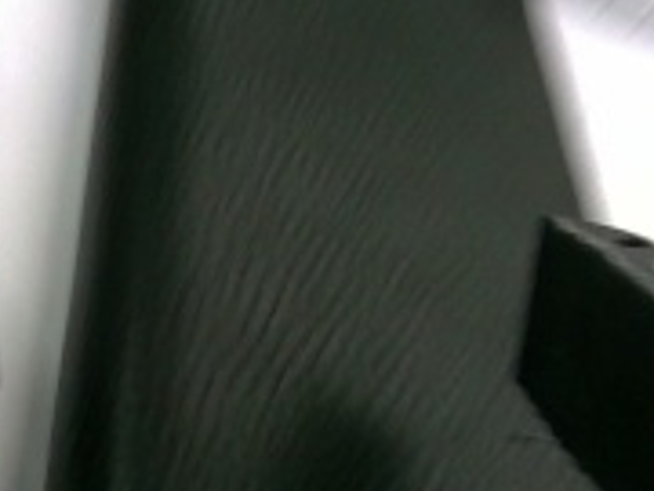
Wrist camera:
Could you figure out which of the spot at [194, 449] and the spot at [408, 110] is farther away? the spot at [408, 110]
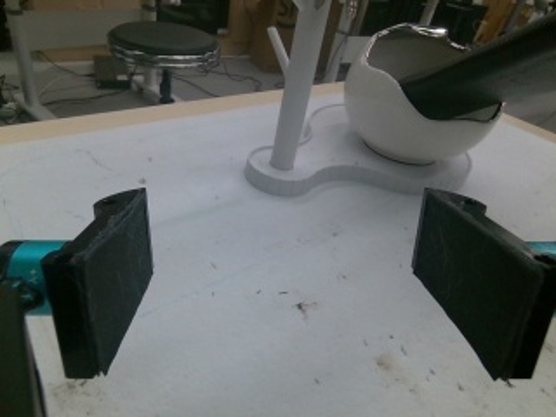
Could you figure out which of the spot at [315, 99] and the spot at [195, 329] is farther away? the spot at [315, 99]
